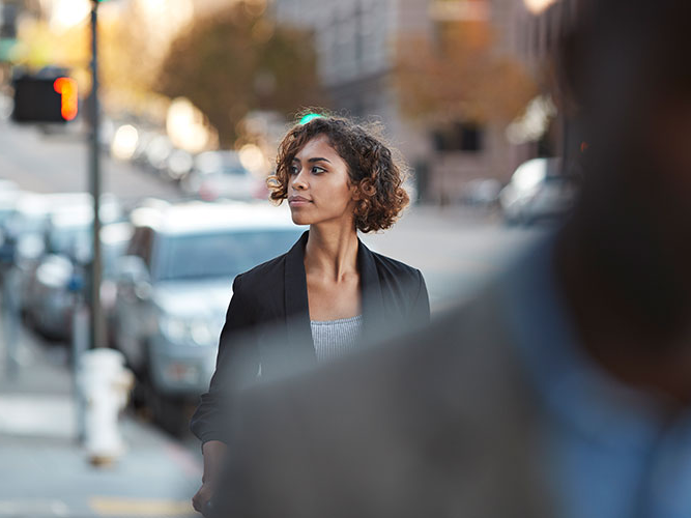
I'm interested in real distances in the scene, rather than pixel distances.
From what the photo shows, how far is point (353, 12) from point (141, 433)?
49.0 meters

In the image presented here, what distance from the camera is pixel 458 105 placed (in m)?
50.7

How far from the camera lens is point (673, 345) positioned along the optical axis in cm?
50

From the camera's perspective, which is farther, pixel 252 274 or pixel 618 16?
pixel 252 274

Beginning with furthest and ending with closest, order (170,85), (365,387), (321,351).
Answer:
(170,85)
(321,351)
(365,387)

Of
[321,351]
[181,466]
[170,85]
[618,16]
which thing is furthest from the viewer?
[170,85]

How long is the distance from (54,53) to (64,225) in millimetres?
49570

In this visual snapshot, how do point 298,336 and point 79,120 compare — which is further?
point 79,120

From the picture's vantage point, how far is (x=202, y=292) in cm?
947

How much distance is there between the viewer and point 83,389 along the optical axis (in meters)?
8.97

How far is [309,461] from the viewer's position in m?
0.60

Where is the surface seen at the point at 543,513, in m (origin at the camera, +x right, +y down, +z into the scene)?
(0.08, 0.10, 0.51)

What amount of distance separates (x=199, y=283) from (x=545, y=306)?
363 inches

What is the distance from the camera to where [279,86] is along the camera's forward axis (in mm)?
58252

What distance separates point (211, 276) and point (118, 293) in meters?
2.13

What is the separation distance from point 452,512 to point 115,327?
11.6 meters

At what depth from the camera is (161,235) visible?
10118 mm

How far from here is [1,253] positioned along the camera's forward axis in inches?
552

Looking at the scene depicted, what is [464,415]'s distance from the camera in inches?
21.1

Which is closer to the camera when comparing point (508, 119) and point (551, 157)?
point (551, 157)

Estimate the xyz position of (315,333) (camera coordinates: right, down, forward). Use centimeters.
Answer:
(-3, 8, 141)

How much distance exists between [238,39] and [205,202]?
45.3 metres

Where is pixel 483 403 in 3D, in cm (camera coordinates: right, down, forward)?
(6, 6, 53)
